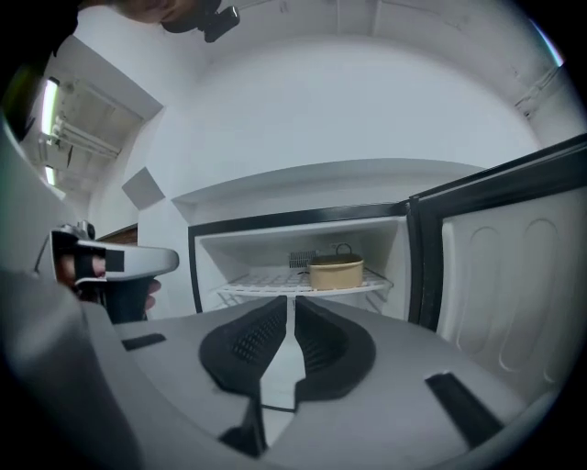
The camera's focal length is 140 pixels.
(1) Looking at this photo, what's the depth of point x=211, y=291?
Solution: About 10.0 inches.
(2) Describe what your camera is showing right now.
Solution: A gripper with black fingers points toward an open white compartment with a dark frame, where a tan round object sits on a wire shelf, while a hand holds another device at the left.
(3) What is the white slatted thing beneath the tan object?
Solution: It is a wire shelf.
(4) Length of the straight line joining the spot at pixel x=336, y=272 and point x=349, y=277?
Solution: Best guess: 1.1 inches.
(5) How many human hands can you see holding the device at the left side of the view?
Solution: One hand is visible there.
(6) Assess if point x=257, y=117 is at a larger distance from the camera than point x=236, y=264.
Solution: yes
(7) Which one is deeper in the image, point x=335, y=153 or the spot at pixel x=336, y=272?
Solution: It's point x=335, y=153.
